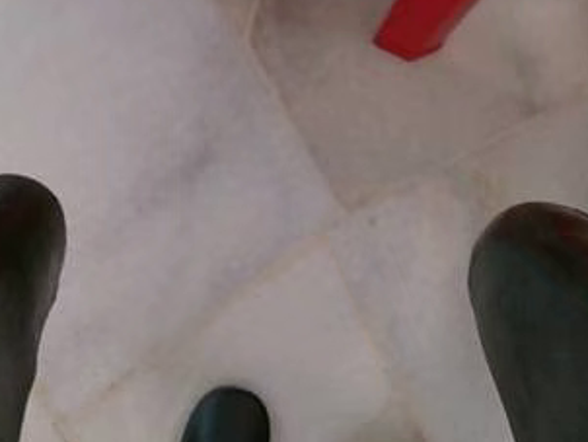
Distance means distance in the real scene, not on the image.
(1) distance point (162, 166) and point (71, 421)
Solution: About 21.5 centimetres, straight-line.
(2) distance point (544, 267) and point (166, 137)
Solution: About 57.0 centimetres, straight-line.
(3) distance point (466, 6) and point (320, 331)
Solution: About 28.1 centimetres, straight-line.
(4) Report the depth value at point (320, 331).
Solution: The depth is 66.2 centimetres.
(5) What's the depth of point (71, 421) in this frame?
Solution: Roughly 60.6 centimetres from the viewpoint.
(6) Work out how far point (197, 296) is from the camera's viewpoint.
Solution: It's roughly 63.7 centimetres from the lens.
